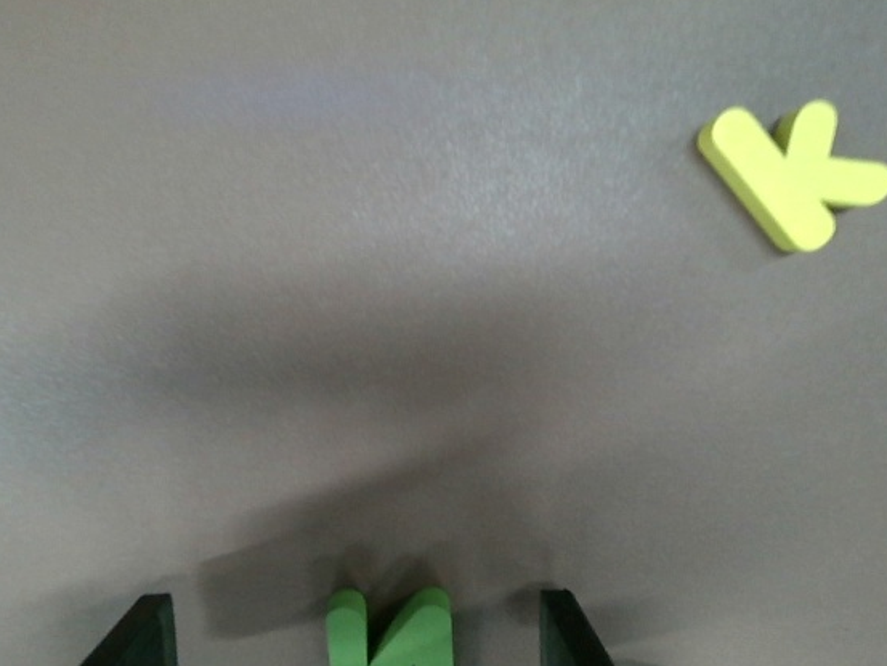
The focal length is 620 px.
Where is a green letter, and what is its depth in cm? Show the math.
Position in the image: (419, 637)
Opposite edges: (330, 659), (452, 656)
Apparent size = √((452 − 330)² + (659 − 656)²) = 122 px
Actual size ≈ 2.9 cm
Depth = focal length × actual size ÷ apparent size = 620 × 2.9 ÷ 122 = 14.7 cm
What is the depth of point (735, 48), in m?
0.13
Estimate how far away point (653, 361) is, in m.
0.14
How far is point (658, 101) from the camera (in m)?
0.13
